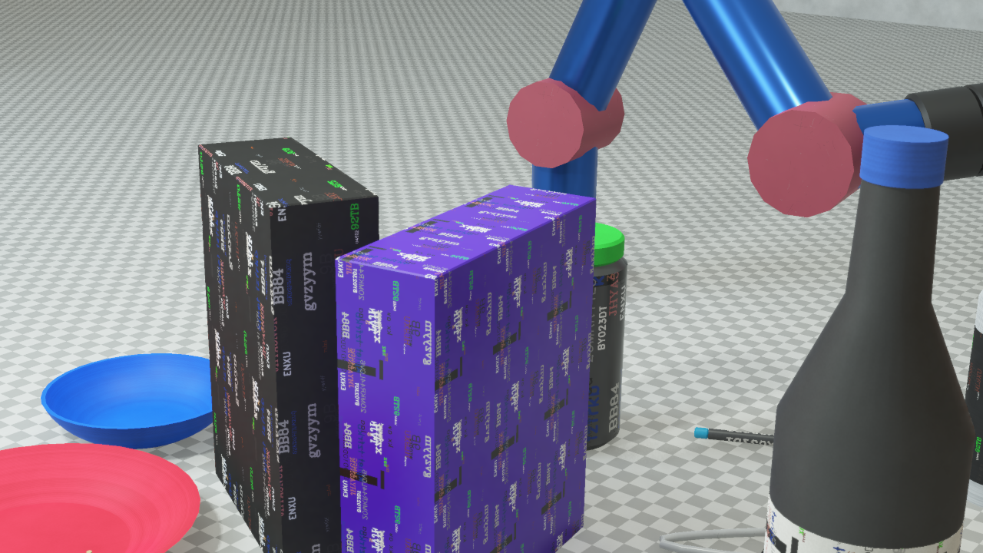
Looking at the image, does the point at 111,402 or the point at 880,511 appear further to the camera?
the point at 111,402

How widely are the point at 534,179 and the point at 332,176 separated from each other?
19.71 inches

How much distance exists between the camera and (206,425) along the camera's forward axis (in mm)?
929

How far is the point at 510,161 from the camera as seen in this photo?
1.749 metres

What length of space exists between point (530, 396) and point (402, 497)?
101 millimetres

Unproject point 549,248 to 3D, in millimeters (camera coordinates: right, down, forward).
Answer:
(31, -15, 726)

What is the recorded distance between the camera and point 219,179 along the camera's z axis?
0.785 m

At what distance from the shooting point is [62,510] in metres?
0.835

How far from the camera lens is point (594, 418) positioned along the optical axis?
923mm

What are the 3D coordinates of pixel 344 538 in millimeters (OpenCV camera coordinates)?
(-76, 135, 700)

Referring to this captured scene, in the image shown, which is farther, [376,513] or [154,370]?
[154,370]

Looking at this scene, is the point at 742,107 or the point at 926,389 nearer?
the point at 926,389

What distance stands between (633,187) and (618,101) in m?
0.406

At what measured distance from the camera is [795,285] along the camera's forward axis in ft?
4.220

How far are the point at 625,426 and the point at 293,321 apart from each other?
0.337 m

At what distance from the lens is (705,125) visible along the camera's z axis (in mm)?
1983

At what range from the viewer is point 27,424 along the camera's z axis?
964mm
